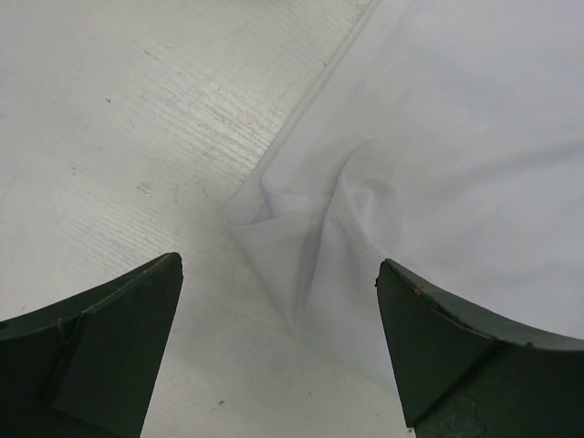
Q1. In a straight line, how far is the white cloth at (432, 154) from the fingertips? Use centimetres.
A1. 15.2

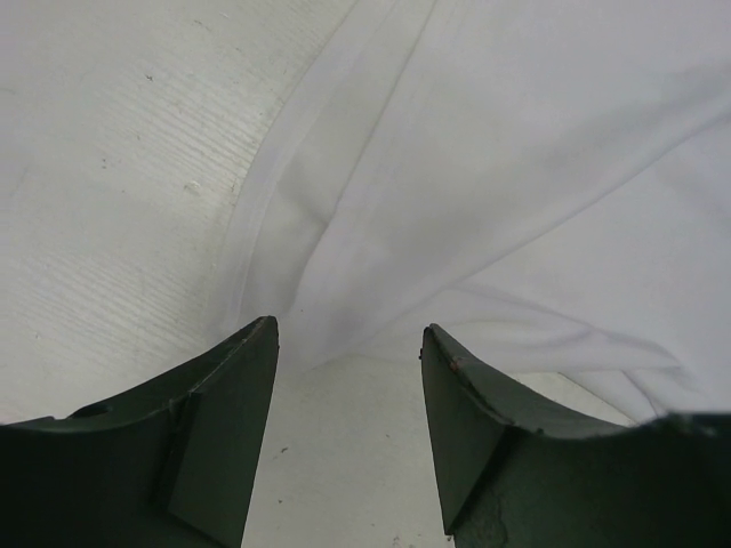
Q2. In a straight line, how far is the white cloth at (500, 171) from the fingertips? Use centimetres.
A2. 16.6

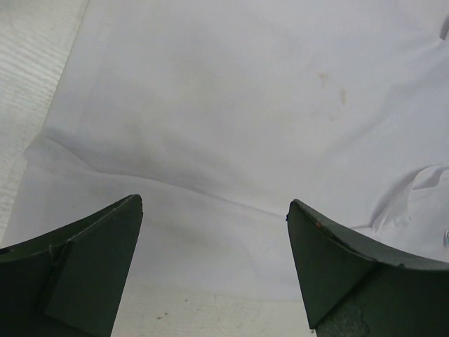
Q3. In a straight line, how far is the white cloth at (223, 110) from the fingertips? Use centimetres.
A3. 10.5

